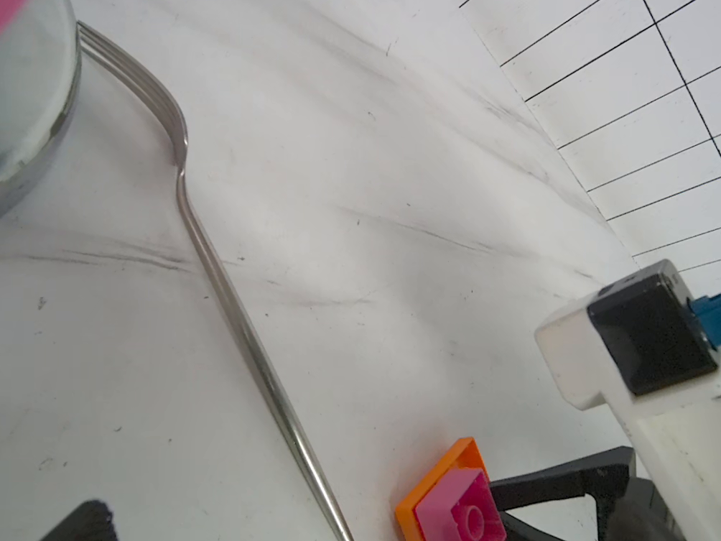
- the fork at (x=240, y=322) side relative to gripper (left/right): left
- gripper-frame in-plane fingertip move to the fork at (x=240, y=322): left 1.8 inches / down 0.9 inches
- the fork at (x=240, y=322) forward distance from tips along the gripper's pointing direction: 3.8 inches
